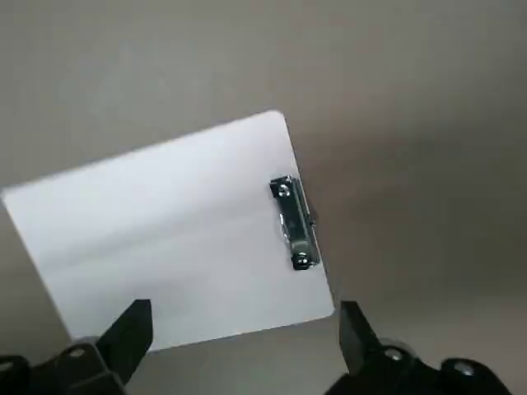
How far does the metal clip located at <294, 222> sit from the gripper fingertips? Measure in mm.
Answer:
159 mm
